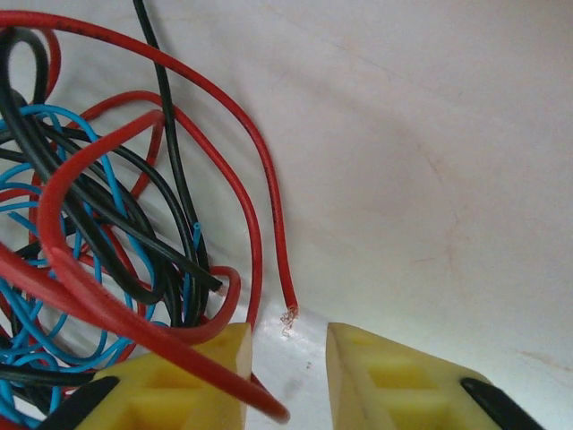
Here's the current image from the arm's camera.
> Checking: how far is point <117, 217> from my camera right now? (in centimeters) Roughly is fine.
Looking through the camera, point <117, 217> is about 9 cm away.
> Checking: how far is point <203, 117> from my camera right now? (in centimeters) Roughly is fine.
Looking through the camera, point <203, 117> is about 12 cm away.
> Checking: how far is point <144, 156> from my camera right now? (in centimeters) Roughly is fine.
Looking through the camera, point <144, 156> is about 13 cm away.
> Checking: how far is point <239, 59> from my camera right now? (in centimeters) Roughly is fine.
Looking through the camera, point <239, 59> is about 11 cm away.
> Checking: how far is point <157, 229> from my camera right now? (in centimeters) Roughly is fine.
Looking through the camera, point <157, 229> is about 13 cm away.
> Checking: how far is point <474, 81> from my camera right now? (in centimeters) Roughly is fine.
Looking through the camera, point <474, 81> is about 10 cm away.
